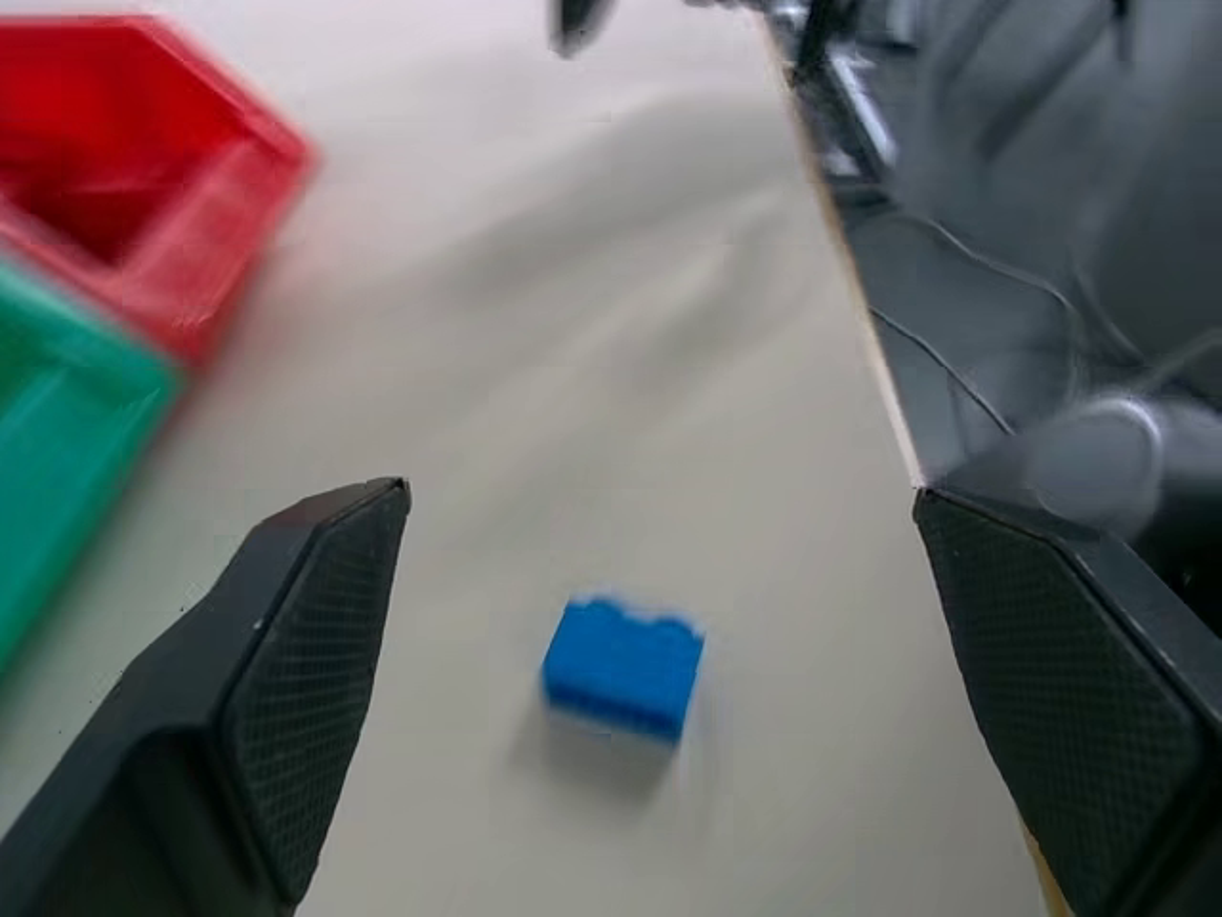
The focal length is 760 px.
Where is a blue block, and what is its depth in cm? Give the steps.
Position in the image: (621, 669)
Edge pixels: (551, 644), (692, 686)
Apparent size = √((692 − 551)² + (686 − 644)²) = 147 px
True size ≈ 3.2 cm
Depth = focal length × true size / apparent size = 760 × 3.2 / 147 = 16.5 cm
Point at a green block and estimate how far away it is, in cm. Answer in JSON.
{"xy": [86, 396], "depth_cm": 19.3}
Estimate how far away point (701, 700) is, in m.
0.161
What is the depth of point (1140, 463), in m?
0.369
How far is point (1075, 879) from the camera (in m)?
0.068
